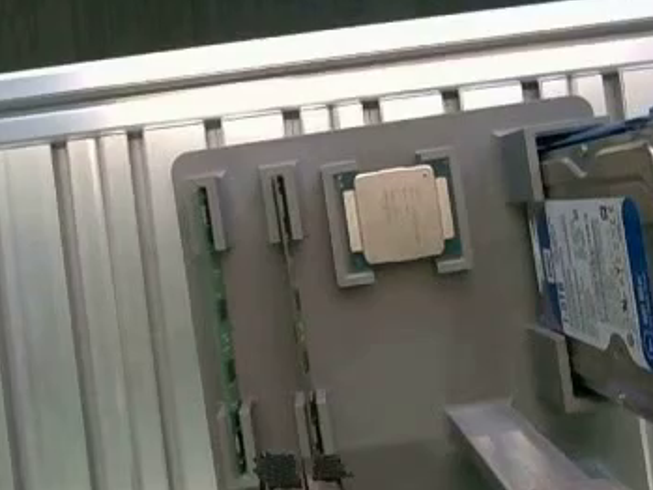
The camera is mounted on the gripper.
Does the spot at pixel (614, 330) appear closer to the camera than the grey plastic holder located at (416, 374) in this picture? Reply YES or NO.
YES.
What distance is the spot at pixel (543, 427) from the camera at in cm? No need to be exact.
About 37 centimeters.
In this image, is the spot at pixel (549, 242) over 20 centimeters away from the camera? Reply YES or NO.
YES.
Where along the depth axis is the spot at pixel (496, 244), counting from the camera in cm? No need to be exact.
About 37 centimeters.
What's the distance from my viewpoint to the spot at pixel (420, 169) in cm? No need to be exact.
About 35 centimeters.
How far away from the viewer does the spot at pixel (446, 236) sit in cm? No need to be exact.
About 35 centimeters.
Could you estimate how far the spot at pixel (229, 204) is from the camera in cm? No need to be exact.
About 36 centimeters.
